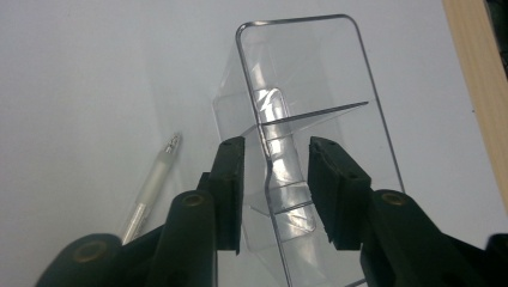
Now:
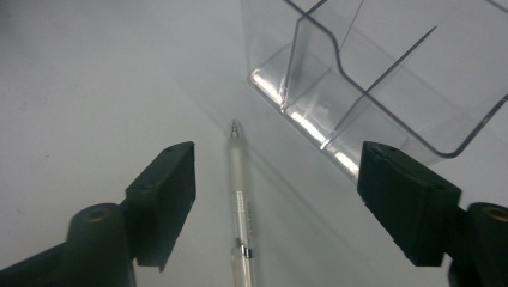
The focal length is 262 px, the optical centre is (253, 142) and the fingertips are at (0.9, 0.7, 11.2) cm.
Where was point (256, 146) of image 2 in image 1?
[184, 168]
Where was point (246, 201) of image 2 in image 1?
[143, 216]
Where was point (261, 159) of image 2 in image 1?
[182, 182]
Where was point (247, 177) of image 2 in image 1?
[157, 193]
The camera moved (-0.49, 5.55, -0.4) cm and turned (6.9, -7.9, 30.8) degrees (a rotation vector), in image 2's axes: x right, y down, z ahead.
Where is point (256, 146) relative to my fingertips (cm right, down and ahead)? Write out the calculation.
Match in image 1: (184, 168)
Lens distortion: small
With the camera's turn undone = (184, 168) rotated by (-6.9, 7.9, -30.8) degrees = (250, 221)
Shift in y = 221 - 146 = 75 px
Pixels from centre = 221 - 142 = 79 px
Depth = (focal length · move down - pixels from centre · move ahead) / shift = (262 · 5.55 - 79 · (-0.4)) / 75 = (1454.1 - (-31.6)) / 75 = 1485.7 / 75 = 19.8 cm
Right of the camera = (x - centre x) · depth / focal length = (256 - 253) · 19.8 / 262 = 0.2 cm
Down from the camera = (y - centre y) · depth / focal length = (146 - 142) · 19.8 / 262 = 0.3 cm
From the fingertips = (right, down, depth) - fingertips = (0.2, 0.3, 19.8) - (0.9, 0.7, 11.2) = (-0.7, -0.4, 8.6) cm
Between the fingers? no
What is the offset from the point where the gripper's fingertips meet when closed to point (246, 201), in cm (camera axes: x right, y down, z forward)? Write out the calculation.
Match in image 1: (143, 216)
Lens distortion: small
With the camera's turn undone = (143, 216) rotated by (-6.9, 7.9, -30.8) degrees = (239, 285)
Shift in y = 285 - 201 = 84 px
Pixels from centre = 285 - 142 = 143 px
Depth = (focal length · move down - pixels from centre · move ahead) / shift = (262 · 5.55 - 143 · (-0.4)) / 84 = (1454.1 - (-57.2)) / 84 = 1511.3 / 84 = 18.0 cm
Right of the camera = (x - centre x) · depth / focal length = (246 - 253) · 18.0 / 262 = -0.5 cm
Down from the camera = (y - centre y) · depth / focal length = (201 - 142) · 18.0 / 262 = 4.1 cm
From the fingertips = (right, down, depth) - fingertips = (-0.5, 4.1, 18.0) - (0.9, 0.7, 11.2) = (-1.4, 3.4, 6.8) cm
Between the fingers? no
